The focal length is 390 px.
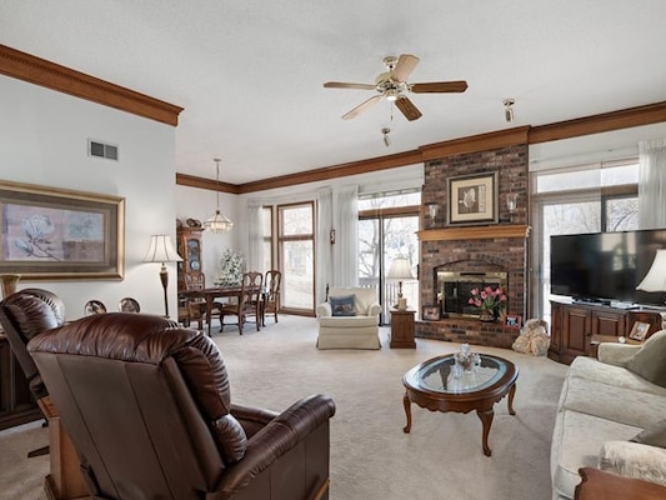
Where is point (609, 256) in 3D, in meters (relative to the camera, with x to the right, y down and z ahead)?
(2.96, 0.07, 4.11)

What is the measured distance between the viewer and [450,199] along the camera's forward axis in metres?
5.87

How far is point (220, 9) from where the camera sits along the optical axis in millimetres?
2685

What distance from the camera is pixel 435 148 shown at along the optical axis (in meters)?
5.91

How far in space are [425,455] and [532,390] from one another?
5.35ft

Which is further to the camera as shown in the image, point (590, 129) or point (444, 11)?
point (590, 129)

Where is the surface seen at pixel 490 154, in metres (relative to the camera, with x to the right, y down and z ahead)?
(2.22, -1.34, 5.46)

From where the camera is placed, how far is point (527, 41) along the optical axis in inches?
118

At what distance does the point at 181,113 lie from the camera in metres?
4.58

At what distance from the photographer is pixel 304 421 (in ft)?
5.46

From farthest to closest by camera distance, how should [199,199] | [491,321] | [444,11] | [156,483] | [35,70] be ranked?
[199,199]
[491,321]
[35,70]
[444,11]
[156,483]

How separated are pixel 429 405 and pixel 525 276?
3.47 metres

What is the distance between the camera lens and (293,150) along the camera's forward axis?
6.21 metres

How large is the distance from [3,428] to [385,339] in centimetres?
437

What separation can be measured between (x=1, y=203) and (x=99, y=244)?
0.81 m

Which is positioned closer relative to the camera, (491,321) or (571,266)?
(571,266)

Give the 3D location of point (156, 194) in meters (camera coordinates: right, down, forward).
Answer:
(-1.92, -0.61, 4.41)

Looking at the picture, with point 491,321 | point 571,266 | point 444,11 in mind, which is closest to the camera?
point 444,11

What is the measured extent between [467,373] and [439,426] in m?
0.45

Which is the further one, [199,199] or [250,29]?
[199,199]

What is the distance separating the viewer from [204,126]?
5.06 metres

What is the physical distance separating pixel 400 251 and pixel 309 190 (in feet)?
7.59

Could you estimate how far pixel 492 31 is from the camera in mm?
2885
